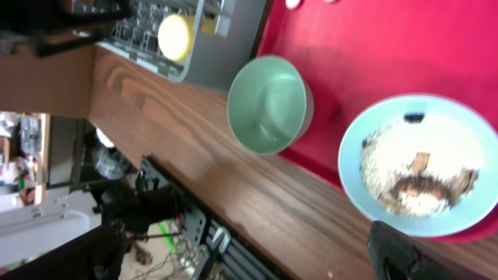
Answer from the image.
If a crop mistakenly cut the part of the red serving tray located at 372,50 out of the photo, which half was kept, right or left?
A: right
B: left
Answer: B: left
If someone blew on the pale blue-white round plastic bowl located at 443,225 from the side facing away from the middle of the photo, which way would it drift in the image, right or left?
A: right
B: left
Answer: B: left
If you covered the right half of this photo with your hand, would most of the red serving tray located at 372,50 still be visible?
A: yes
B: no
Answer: B: no
